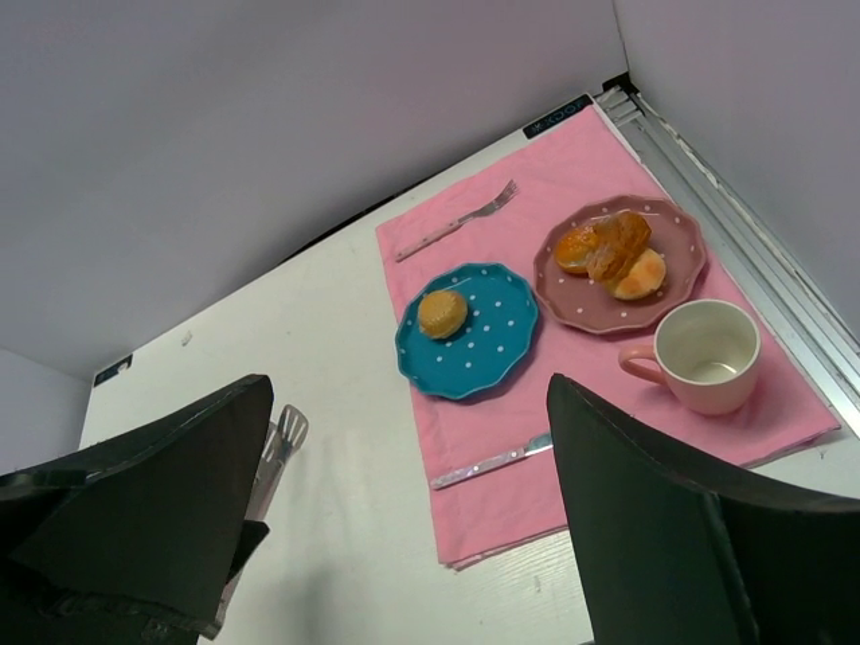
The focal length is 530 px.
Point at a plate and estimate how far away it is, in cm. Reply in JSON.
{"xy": [466, 363], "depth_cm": 66.2}
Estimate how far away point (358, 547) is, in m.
0.618
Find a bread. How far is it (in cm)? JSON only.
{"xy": [444, 309], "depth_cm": 67.2}
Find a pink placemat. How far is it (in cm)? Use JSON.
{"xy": [578, 164], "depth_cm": 74.1}
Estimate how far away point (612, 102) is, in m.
0.809
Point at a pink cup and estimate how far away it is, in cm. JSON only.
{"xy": [706, 350], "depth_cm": 50.0}
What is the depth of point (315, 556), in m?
0.639
